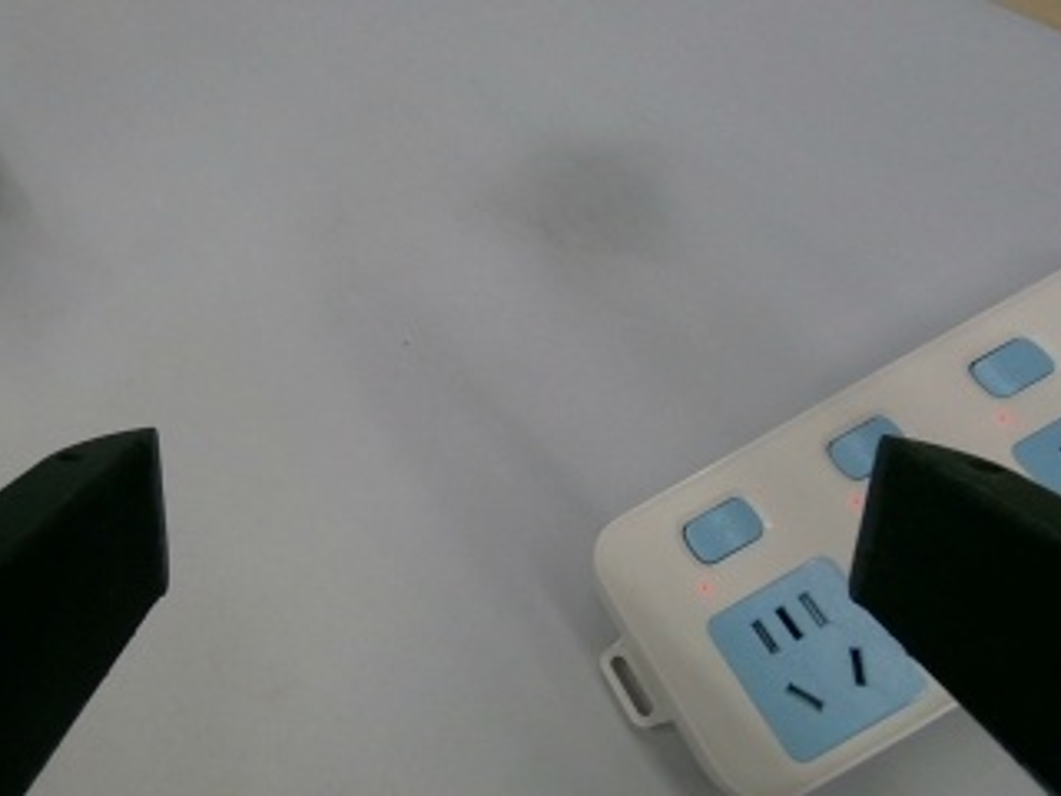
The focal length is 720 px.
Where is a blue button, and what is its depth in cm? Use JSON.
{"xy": [1016, 363], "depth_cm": 17.8}
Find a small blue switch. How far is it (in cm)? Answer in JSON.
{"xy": [857, 442], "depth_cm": 17.7}
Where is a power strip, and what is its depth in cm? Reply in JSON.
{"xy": [747, 658], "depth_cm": 16.2}
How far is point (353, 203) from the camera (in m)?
0.277
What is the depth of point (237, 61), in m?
0.327
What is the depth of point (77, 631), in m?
0.073
